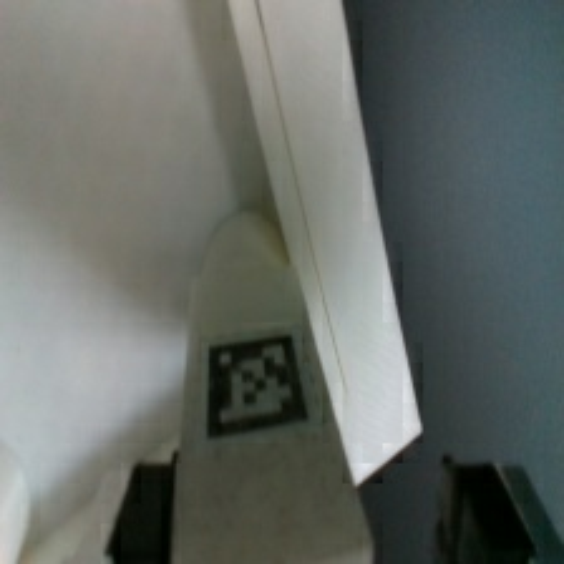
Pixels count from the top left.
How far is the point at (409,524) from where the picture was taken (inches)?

7.1 inches

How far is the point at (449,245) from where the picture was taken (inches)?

6.0 inches

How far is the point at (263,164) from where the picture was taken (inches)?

5.3 inches

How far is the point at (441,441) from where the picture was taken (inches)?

6.8 inches

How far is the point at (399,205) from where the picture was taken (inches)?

5.8 inches

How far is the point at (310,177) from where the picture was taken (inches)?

4.4 inches

